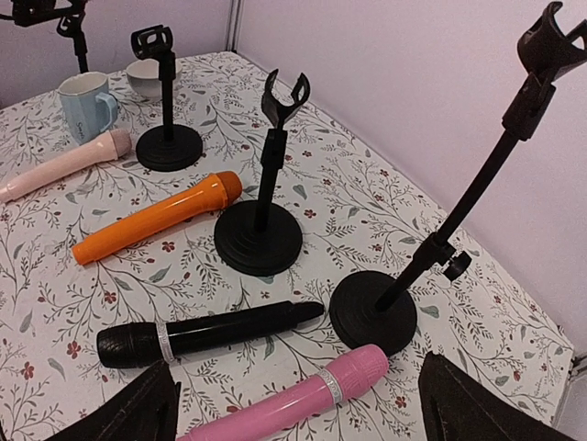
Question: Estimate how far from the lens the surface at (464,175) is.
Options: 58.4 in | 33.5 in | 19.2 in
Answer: 19.2 in

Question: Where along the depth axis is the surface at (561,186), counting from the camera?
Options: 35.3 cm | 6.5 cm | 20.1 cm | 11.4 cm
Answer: 35.3 cm

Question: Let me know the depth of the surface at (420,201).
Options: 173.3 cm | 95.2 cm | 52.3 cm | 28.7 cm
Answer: 52.3 cm

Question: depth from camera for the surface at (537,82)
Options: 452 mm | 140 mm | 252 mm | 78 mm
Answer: 140 mm

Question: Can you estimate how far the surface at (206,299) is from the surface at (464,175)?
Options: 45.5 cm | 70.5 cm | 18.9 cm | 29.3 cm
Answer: 45.5 cm

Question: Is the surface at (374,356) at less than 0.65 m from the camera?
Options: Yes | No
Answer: Yes

